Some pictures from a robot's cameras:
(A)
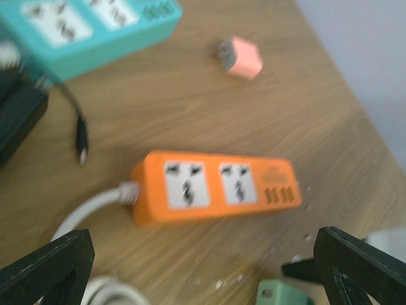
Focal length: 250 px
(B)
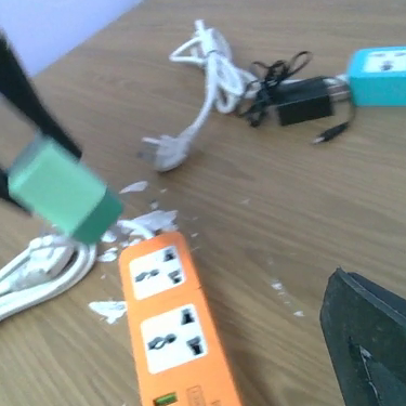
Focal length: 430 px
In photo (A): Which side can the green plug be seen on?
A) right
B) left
A
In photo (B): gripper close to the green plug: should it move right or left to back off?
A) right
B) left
A
